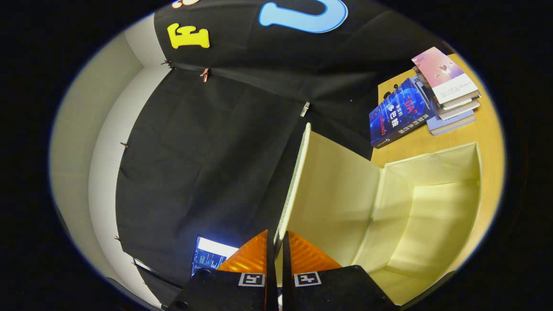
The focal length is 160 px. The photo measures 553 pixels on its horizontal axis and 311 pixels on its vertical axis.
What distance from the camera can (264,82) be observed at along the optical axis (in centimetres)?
94.8

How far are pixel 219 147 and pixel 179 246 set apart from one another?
86.4 centimetres

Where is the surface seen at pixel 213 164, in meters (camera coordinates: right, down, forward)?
(-0.376, 0.054, 0.889)

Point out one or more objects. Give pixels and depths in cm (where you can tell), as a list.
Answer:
- dark blue book [397,113]: 37.7 cm
- black cloth wall [218,146]: 91.3 cm
- lit screen [210,256]: 56.7 cm
- wooden desk [488,132]
- storage box lid [294,180]

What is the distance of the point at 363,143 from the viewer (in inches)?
38.14

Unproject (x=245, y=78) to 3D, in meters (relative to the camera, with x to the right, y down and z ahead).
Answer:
(-0.216, -0.618, 0.957)

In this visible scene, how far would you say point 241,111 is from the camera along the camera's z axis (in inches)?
38.04

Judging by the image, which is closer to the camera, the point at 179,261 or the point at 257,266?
the point at 257,266

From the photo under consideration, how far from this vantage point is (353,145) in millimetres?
960

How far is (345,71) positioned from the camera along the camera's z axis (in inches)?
27.69

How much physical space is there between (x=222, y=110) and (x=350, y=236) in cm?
102.3

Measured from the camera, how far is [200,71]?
97.9 centimetres

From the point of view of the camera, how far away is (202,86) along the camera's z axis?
0.99 metres

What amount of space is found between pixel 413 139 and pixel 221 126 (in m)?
0.99

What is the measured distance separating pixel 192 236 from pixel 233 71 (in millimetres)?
1308

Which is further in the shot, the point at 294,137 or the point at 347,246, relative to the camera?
the point at 294,137

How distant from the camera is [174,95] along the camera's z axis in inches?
38.04

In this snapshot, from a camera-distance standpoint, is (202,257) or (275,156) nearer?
(202,257)
